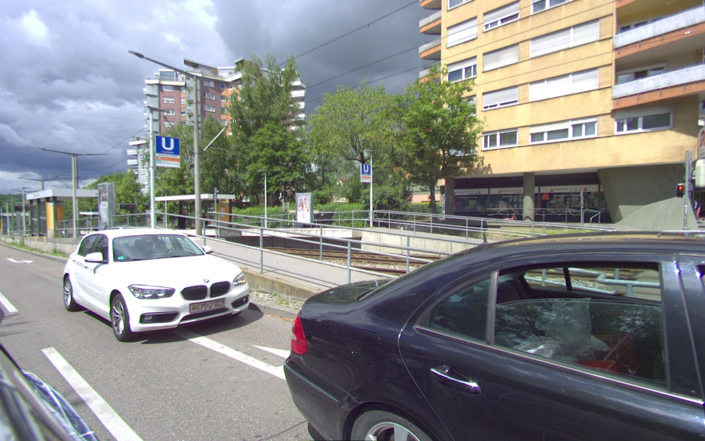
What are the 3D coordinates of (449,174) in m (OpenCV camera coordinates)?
(6.95, -2.99, 24.94)

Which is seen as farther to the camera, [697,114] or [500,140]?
[500,140]

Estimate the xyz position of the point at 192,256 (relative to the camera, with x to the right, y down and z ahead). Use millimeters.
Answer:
(-2452, 579, 5831)

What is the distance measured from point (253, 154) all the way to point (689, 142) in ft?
152

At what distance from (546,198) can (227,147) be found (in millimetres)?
42602

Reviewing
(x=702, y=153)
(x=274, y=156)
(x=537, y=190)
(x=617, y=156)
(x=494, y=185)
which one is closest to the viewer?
(x=702, y=153)

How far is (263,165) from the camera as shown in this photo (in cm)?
5024

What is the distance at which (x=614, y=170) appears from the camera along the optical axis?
2214cm

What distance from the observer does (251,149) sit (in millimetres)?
55146

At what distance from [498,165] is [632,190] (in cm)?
774

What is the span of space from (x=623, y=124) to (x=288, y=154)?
1506 inches

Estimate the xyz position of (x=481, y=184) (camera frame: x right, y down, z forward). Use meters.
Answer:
(11.15, -2.80, 30.38)

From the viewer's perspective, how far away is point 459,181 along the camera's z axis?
3151cm

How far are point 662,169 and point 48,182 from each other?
80376mm

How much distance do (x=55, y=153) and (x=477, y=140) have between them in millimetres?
43104

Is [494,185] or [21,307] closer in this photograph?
[21,307]

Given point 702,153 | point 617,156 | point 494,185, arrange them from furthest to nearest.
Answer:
point 494,185
point 617,156
point 702,153

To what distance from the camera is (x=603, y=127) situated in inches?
847

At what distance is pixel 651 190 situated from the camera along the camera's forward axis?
2095 cm

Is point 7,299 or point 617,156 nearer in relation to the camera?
point 7,299

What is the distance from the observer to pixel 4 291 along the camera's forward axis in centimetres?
872

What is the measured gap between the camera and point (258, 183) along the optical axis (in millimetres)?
50125

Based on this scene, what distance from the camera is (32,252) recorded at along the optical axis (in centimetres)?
2333
